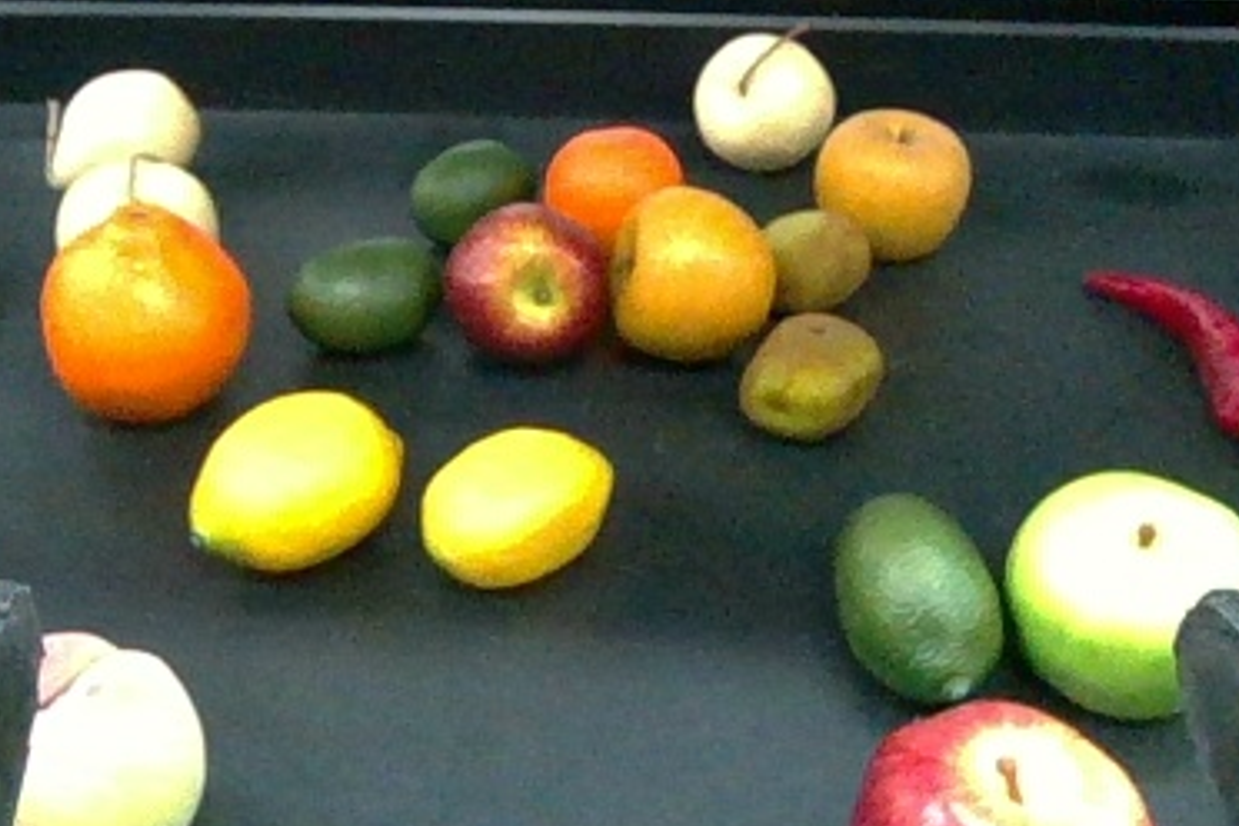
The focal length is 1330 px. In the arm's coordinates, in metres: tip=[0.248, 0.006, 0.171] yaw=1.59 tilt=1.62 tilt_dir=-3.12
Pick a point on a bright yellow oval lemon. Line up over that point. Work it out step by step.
Bright yellow oval lemon: at (294, 477)
Going straight down, the gripper lands: below the picture
Error right in the picture ~ -0.094 m
Error up in the picture ~ 0.369 m
Picture right, in the arm's axes = (cos(yaw), sin(yaw)) = (cos(1.59), sin(1.59)) = (-0.019, 1.000)
Picture up, in the arm's axes = (-sin(yaw), cos(yaw)) = (-1.000, -0.019)
Move = error right * picture right + error up * picture up = -0.094 * (-0.019, 1.000) + 0.369 * (-1.000, -0.019) = (-0.367, -0.101) m
New position = tip + move = (0.248, 0.006) + (-0.367, -0.101) = (-0.119, -0.095) m
Distance to move = sqrt((-0.367)**2 + (-0.101)**2) = 0.381 m
Lined up already (within 0.02 m)? 0.381 >= 0.02, so no
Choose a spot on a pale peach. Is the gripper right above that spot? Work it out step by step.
Pale peach: at (108, 771)
Going straight down, the gripper lands: below the picture
Error right in the picture ~ -0.128 m
Error up in the picture ~ 0.209 m
Picture right, in the arm's axes = (cos(yaw), sin(yaw)) = (cos(1.59), sin(1.59)) = (-0.019, 1.000)
Picture up, in the arm's axes = (-sin(yaw), cos(yaw)) = (-1.000, -0.019)
Move = error right * picture right + error up * picture up = -0.128 * (-0.019, 1.000) + 0.209 * (-1.000, -0.019) = (-0.207, -0.132) m
New position = tip + move = (0.248, 0.006) + (-0.207, -0.132) = (0.041, -0.126) m
Distance to move = sqrt((-0.207)**2 + (-0.132)**2) = 0.246 m
Lined up (within 0.02 m)? 0.246 >= 0.02, so no
